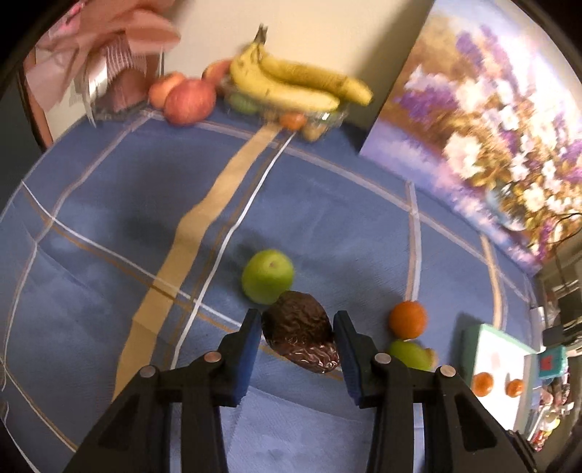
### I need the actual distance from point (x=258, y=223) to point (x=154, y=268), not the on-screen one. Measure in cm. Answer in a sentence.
That's roughly 10.6 cm.

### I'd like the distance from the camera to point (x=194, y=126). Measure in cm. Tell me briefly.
Maybe 25.5 cm.

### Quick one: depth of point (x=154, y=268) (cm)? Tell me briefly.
Roughly 16.5 cm.

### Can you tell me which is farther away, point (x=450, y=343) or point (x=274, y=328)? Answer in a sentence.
Point (x=450, y=343) is more distant.

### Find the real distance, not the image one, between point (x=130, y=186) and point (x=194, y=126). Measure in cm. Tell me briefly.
Around 13.1 cm, point to point.

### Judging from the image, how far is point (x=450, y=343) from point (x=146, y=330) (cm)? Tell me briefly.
Best guess: 31.5 cm.

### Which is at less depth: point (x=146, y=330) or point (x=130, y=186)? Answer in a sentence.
It looks like point (x=146, y=330) is nearer.

